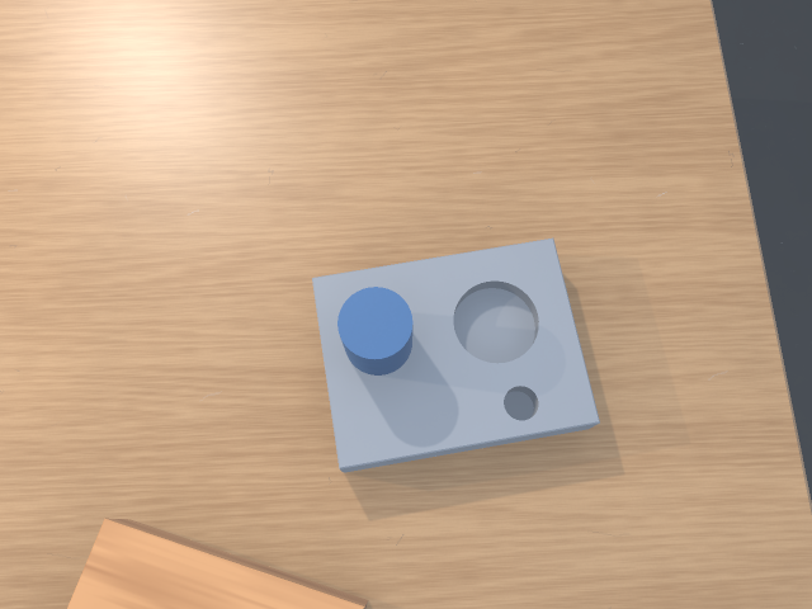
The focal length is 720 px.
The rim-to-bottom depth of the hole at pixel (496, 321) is 0.8 cm.
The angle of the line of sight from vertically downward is 17°.
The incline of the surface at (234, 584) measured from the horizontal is 0°.
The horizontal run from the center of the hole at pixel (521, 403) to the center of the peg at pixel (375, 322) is 5.6 cm.
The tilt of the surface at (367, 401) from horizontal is 0°.
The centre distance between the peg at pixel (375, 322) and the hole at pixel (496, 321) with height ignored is 4.4 cm.
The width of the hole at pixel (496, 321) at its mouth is 3.2 cm.
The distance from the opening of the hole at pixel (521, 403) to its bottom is 1.0 cm.
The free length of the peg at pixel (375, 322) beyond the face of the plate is 2.6 cm.
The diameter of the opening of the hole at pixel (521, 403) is 1.2 cm.
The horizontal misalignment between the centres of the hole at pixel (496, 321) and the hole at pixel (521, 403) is 3.1 cm.
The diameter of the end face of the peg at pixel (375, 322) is 2.5 cm.
